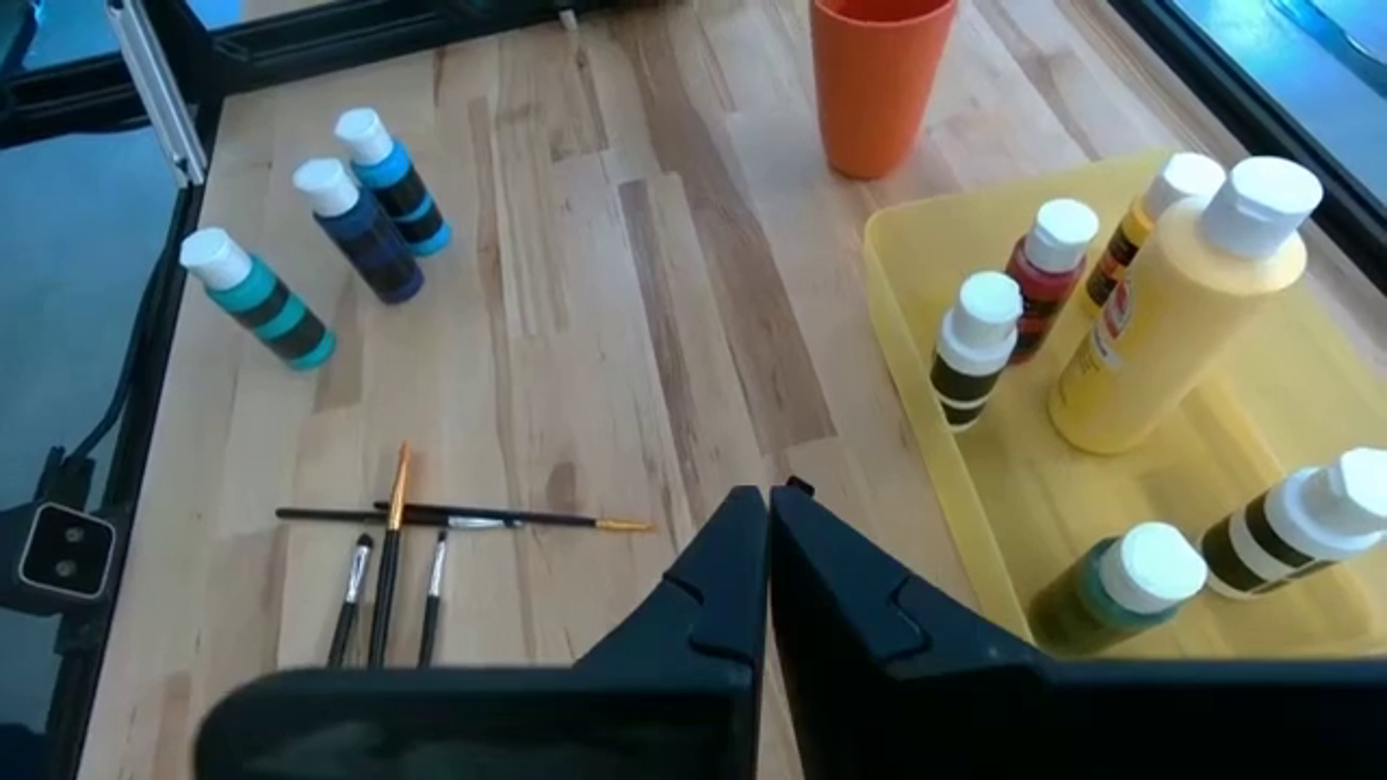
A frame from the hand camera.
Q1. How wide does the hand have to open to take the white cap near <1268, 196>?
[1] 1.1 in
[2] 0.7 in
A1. [1]

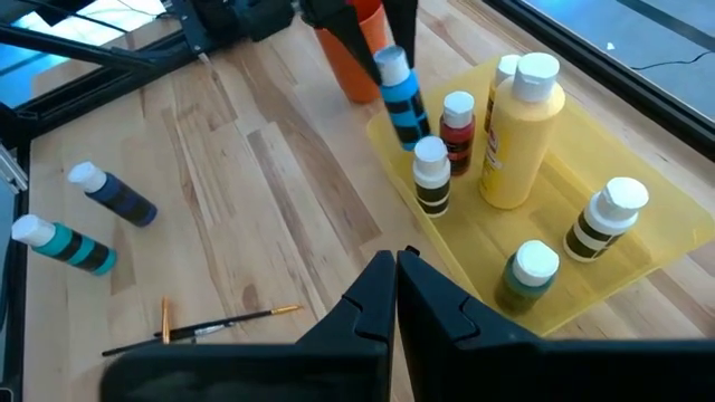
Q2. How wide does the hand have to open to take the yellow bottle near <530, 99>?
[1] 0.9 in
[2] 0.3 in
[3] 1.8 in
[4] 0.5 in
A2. [3]

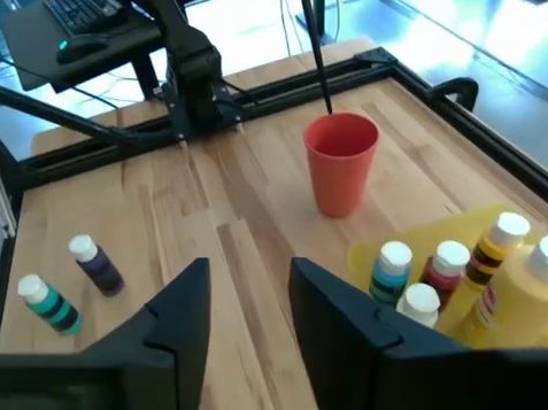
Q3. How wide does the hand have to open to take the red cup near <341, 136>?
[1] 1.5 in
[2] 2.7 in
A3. [2]

